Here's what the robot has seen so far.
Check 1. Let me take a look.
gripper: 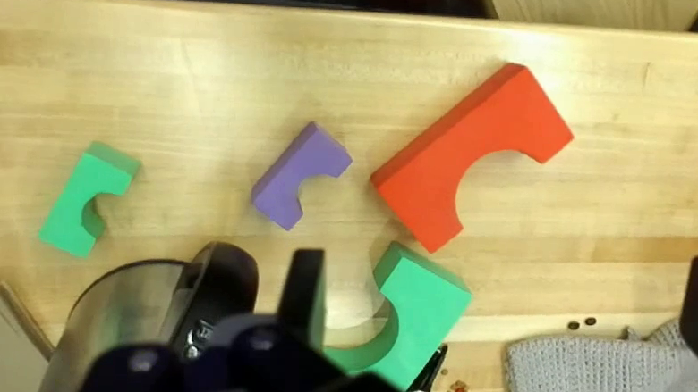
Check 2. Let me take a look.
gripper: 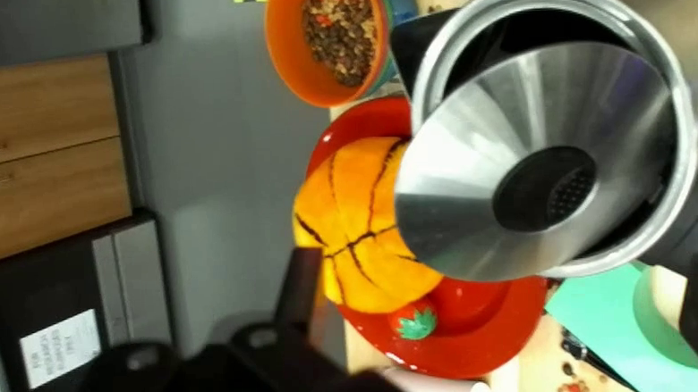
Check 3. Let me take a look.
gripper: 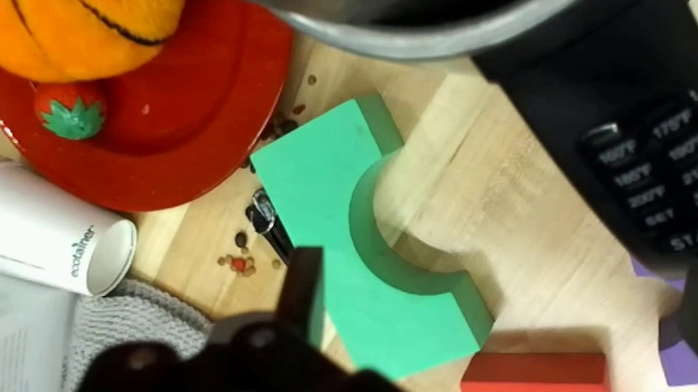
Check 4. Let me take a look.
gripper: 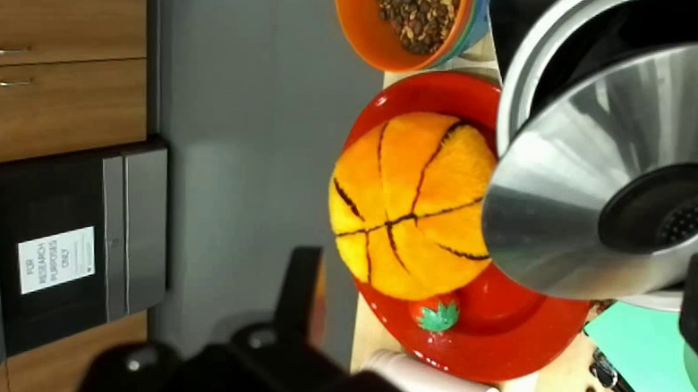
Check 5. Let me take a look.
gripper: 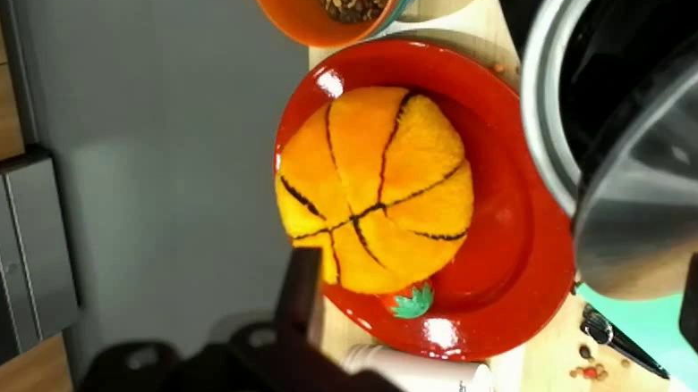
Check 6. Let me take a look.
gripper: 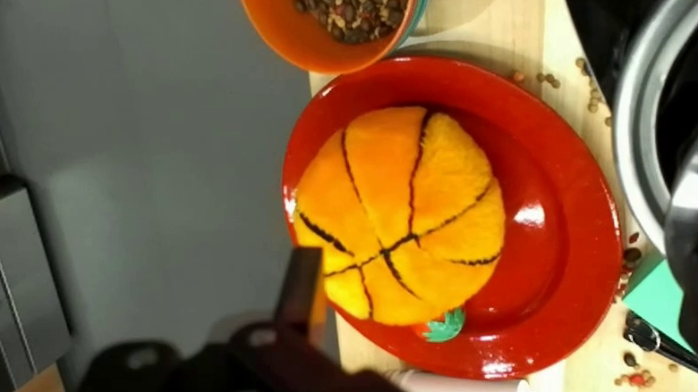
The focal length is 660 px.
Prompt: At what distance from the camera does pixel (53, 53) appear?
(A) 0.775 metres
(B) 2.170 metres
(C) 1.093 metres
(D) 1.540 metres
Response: B

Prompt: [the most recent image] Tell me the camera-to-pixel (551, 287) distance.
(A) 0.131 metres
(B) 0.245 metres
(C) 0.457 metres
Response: C

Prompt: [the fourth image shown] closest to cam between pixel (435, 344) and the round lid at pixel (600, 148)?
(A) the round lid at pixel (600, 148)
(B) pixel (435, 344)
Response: A

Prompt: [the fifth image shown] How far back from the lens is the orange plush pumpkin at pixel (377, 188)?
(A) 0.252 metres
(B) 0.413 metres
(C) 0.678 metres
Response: B

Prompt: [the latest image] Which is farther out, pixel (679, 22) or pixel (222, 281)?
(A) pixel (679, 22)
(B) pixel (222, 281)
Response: B

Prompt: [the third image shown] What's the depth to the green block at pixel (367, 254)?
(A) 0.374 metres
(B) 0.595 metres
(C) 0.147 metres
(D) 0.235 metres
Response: A

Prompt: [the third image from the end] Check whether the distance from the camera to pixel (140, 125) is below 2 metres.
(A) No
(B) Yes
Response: A

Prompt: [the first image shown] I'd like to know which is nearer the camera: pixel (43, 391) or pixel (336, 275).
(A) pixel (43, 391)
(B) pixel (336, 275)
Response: A

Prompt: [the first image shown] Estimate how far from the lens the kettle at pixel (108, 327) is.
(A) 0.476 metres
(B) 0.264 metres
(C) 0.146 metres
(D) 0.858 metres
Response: A

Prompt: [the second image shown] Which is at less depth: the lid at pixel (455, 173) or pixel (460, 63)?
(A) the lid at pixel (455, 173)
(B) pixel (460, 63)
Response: A

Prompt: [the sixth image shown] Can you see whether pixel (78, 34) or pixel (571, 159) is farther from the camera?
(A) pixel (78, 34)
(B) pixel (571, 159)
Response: A

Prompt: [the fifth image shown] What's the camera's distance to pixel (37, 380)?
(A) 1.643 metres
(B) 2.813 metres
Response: B

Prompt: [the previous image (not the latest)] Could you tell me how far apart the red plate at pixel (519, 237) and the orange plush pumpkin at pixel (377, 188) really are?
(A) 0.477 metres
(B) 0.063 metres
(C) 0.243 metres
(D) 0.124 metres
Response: D

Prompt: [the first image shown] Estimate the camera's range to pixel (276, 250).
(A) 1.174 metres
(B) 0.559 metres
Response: B

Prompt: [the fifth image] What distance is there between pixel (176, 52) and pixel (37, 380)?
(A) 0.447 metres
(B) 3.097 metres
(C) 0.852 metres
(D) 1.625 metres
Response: D

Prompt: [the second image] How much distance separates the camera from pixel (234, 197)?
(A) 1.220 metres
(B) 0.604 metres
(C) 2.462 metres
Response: C

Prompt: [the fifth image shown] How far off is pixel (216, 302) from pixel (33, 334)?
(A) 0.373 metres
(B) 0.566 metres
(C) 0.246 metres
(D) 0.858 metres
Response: D

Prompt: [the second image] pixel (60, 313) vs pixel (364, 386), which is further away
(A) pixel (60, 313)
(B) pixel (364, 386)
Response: A

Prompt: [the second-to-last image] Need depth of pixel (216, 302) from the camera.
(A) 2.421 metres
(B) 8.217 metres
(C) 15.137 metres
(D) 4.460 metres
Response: A

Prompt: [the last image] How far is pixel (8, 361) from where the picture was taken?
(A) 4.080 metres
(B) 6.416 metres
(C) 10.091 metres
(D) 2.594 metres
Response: D

